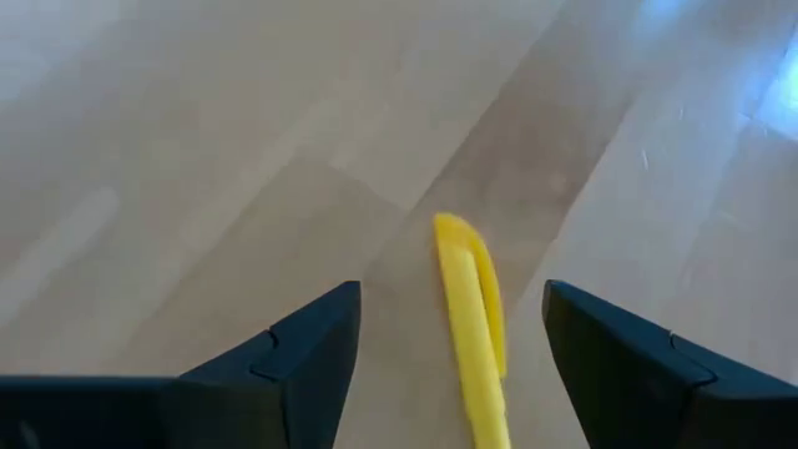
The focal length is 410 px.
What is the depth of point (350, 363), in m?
0.096
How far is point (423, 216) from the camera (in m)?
0.146
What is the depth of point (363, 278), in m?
0.137
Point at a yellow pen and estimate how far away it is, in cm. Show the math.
Position in the image: (474, 343)
Edge pixels: (450, 335), (504, 325)
Size in pixels = √((504 - 450)² + (335 - 325)²) = 55 px
Actual size ≈ 1.9 cm
Depth = focal length · actual size / size in pixels = 410 · 1.9 / 55 = 14.2 cm
